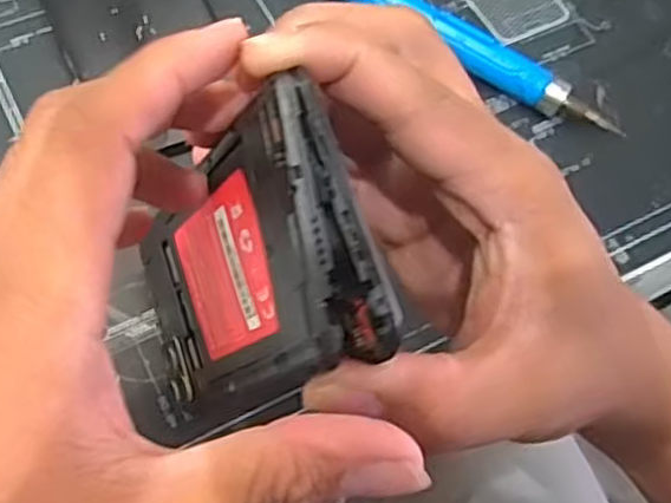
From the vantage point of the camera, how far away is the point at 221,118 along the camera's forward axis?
0.224m

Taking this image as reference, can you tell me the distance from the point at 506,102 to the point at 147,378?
21.9cm

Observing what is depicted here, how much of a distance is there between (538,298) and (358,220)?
0.209 ft

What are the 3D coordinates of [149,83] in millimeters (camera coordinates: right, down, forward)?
(-43, -39, 186)

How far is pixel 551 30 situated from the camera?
0.444 metres

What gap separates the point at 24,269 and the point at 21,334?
0.045 feet

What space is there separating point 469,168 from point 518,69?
20.1cm

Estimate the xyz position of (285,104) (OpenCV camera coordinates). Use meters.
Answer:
(-0.012, -0.036, 0.197)

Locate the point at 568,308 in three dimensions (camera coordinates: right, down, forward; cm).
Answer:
(6.1, 1.4, 23.6)

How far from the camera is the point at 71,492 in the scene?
166 millimetres

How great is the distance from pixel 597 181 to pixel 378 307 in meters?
0.248

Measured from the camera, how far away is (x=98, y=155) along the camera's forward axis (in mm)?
176

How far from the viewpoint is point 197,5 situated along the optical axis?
0.404 metres

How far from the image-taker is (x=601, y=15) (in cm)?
45.0

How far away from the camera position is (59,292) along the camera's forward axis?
169mm

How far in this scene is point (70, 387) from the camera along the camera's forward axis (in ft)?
0.553

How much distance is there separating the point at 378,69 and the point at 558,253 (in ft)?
0.239

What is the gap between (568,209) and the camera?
0.794 ft
